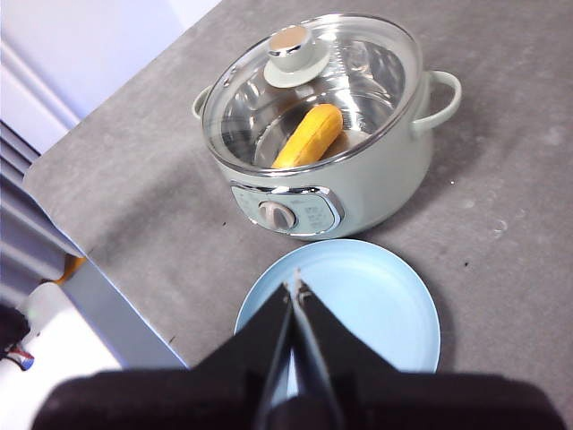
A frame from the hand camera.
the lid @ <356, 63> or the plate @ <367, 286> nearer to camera the plate
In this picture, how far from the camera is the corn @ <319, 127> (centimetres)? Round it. 46 centimetres
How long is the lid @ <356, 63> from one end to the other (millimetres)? 236 millimetres
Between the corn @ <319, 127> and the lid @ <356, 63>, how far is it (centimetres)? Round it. 10 centimetres
